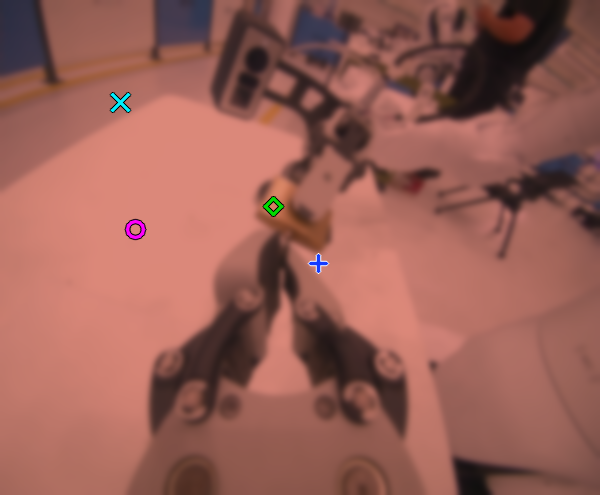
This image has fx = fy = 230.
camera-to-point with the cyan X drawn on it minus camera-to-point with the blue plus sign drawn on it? 140.1 cm
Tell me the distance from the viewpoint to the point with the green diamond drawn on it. 12.6 cm
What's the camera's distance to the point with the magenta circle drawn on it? 28.2 cm
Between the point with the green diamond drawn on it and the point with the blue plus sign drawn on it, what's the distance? 22.5 cm
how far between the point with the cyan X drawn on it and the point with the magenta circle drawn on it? 220.7 cm
